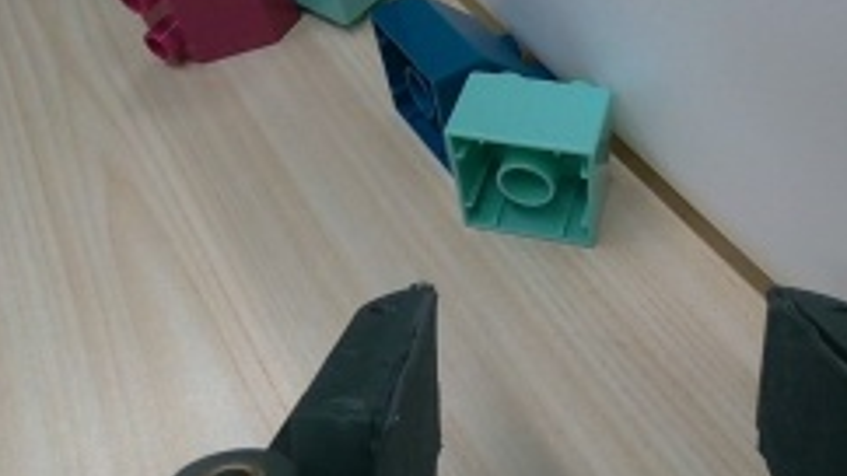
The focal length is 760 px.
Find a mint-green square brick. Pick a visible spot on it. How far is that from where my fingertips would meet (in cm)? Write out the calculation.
Where the fingertips would meet: pixel (594, 337), depth ~ 11.2 cm
Mint-green square brick: pixel (526, 131), depth ~ 15.4 cm
Forward = object depth - fingertip depth = 15.4 - 11.2 = 4.2 cm
Right of the fingertips ~ -1.0 cm
Down from the fingertips ~ -3.9 cm
Straight-line distance = sqrt(forward**2 + right**2 + down**2) = sqrt(4.2**2 + (-1.0)**2 + (-3.9)**2) = 5.8 cm
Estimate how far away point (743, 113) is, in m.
0.14
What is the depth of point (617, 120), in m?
0.17
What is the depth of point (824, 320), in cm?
8.5
